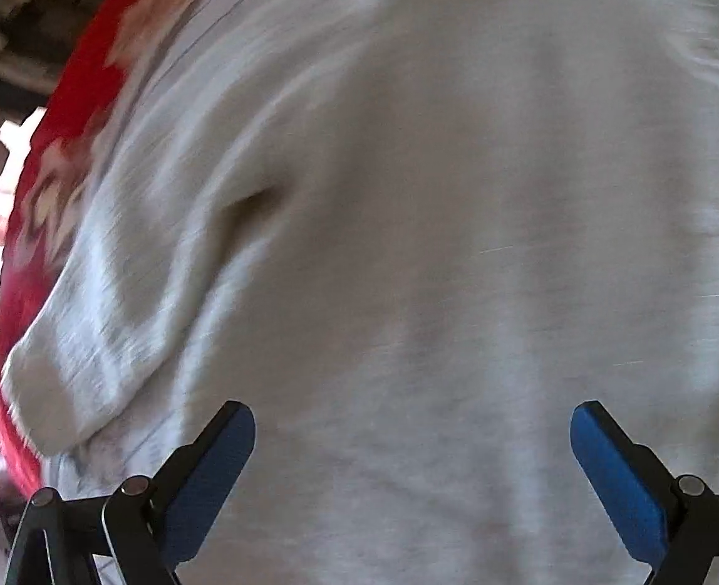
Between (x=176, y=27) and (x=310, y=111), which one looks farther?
(x=176, y=27)

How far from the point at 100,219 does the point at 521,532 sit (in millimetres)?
343

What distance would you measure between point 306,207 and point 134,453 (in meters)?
0.20

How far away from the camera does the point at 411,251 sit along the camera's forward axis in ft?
0.53

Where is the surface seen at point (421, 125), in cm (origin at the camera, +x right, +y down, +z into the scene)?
(2.7, -7.9, 16.7)

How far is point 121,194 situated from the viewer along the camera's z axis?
0.25m

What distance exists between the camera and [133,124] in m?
0.26

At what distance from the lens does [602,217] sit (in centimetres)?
13.3

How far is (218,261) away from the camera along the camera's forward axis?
0.647ft

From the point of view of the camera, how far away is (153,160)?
23.7 centimetres

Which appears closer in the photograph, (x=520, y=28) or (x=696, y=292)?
(x=696, y=292)

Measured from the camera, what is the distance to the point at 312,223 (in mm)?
180

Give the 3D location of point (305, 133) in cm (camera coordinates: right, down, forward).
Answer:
(-3.0, -8.3, 18.9)

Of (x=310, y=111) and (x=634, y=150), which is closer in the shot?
(x=634, y=150)

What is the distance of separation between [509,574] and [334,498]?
0.09 m

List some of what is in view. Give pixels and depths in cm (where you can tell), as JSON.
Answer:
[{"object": "red patterned blanket", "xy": [75, 73]}, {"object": "large fuzzy white sweater", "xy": [470, 216], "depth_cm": 15.4}]

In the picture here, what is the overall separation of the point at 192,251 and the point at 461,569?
0.704 ft

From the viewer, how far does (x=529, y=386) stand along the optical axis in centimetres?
13.8
